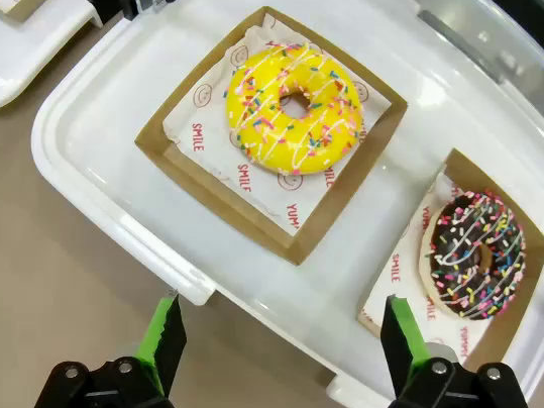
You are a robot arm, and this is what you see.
Operator: How far is pixel (13, 223) from me, looking through this camera? Give it in inches. Roughly is fine. Just the number.
Robot: 9
Operator: is pixel (450, 82) nearer to camera compared to pixel (260, 364)
Yes or no?
Robot: no
Operator: Say which is nearer to the lens: pixel (333, 222) or pixel (485, 373).
Robot: pixel (485, 373)
Operator: Along the viewing direction, how far away is pixel (275, 235)? Give it in inches. Roughly is fine. Just the number.
Robot: 10
Operator: What depth does the camera see pixel (106, 322) at? Give it in inches. Roughly is fine. Just the number.
Robot: 9
